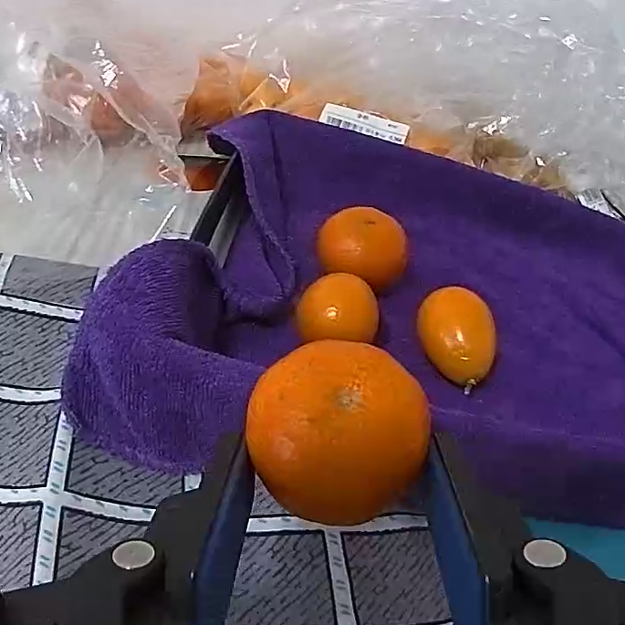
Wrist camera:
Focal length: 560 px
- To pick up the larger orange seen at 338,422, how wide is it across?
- 3.6 cm
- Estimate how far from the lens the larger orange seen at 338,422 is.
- 10.4 cm
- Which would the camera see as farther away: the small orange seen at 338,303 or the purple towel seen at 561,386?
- the purple towel
